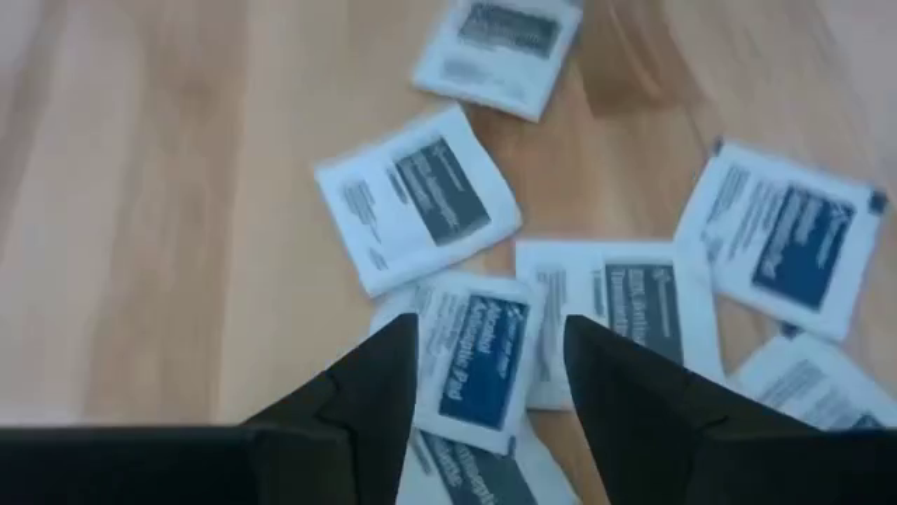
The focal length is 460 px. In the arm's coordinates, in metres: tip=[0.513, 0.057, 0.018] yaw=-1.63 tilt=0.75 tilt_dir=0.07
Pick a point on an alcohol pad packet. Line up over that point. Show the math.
Alcohol pad packet: pixel (478, 310)
Spot straight below the gripper: (498, 350)
Gap right in the image ~ -0.006 m
Gap up in the image ~ 0.012 m
Image right, in the arm's axes = (cos(yaw), sin(yaw)) = (cos(-1.63), sin(-1.63)) = (-0.059, -0.998)
Image up, in the arm's axes = (-sin(yaw), cos(yaw)) = (0.998, -0.059)
Move = gap right * image right + gap up * image up = -0.006 * (-0.059, -0.998) + 0.012 * (0.998, -0.059) = (0.012, 0.005) m
New position = tip + move = (0.513, 0.057) + (0.012, 0.005) = (0.525, 0.062) m
Distance to move = sqrt(0.012**2 + 0.005**2) = 0.013 m
Lined up before the move (within 0.02 m)? 0.013 < 0.02, so yes
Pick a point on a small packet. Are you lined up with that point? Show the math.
Small packet: pixel (782, 222)
Spot straight below the gripper: (498, 350)
Gap right in the image ~ 0.088 m
Gap up in the image ~ 0.037 m
Image right, in the arm's axes = (cos(yaw), sin(yaw)) = (cos(-1.63), sin(-1.63)) = (-0.059, -0.998)
Image up, in the arm's axes = (-sin(yaw), cos(yaw)) = (0.998, -0.059)
Move = gap right * image right + gap up * image up = 0.088 * (-0.059, -0.998) + 0.037 * (0.998, -0.059) = (0.032, -0.090) m
New position = tip + move = (0.513, 0.057) + (0.032, -0.090) = (0.545, -0.033) m
Distance to move = sqrt(0.032**2 + (-0.090)**2) = 0.096 m
Lined up (within 0.02 m)? 0.096 >= 0.02, so no
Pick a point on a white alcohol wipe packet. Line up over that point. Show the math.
White alcohol wipe packet: pixel (418, 197)
Spot straight below the gripper: (498, 350)
Gap right in the image ~ -0.025 m
Gap up in the image ~ 0.052 m
Image right, in the arm's axes = (cos(yaw), sin(yaw)) = (cos(-1.63), sin(-1.63)) = (-0.059, -0.998)
Image up, in the arm's axes = (-sin(yaw), cos(yaw)) = (0.998, -0.059)
Move = gap right * image right + gap up * image up = -0.025 * (-0.059, -0.998) + 0.052 * (0.998, -0.059) = (0.053, 0.022) m
New position = tip + move = (0.513, 0.057) + (0.053, 0.022) = (0.566, 0.079) m
Distance to move = sqrt(0.053**2 + 0.022**2) = 0.057 m
Lined up before the move (within 0.02 m)? 0.057 >= 0.02, so no
